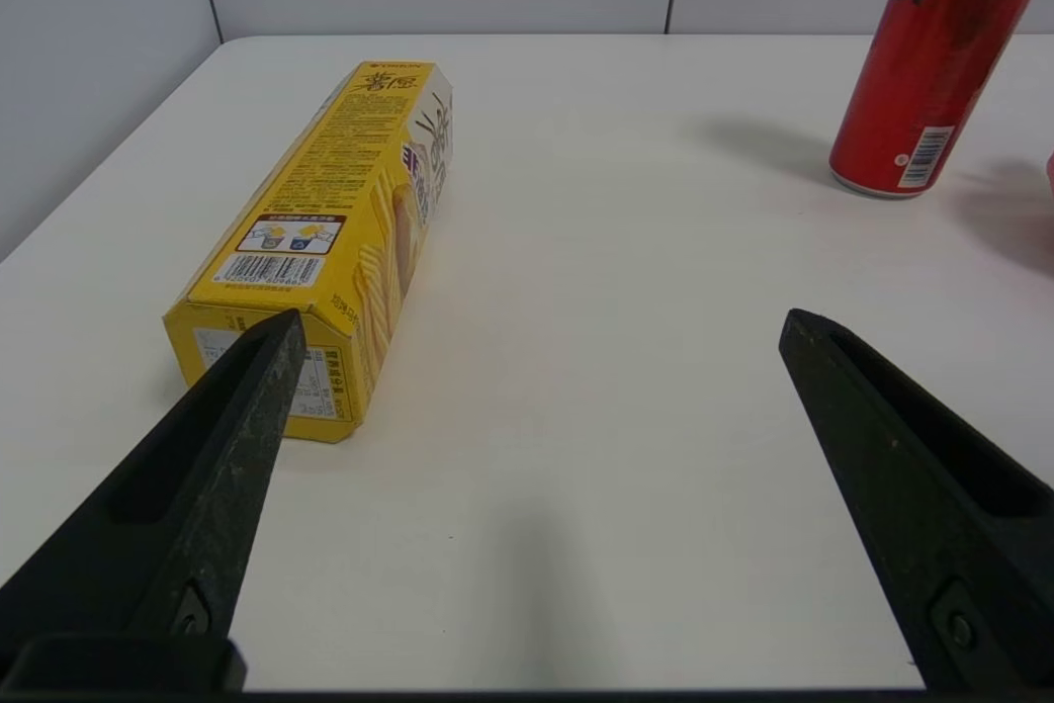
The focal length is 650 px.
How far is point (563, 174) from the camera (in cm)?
38.2
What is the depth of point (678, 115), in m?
0.443
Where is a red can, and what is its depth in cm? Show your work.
Position in the image: (954, 13)
Endpoints: (872, 42), (977, 97)
Size in pixels = √((977 − 872)² + (97 − 42)²) = 119 px
True size ≈ 5.7 cm
Distance from the camera = focal length × true size / size in pixels = 650 × 5.7 / 119 = 31.1 cm
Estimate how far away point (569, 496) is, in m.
0.215
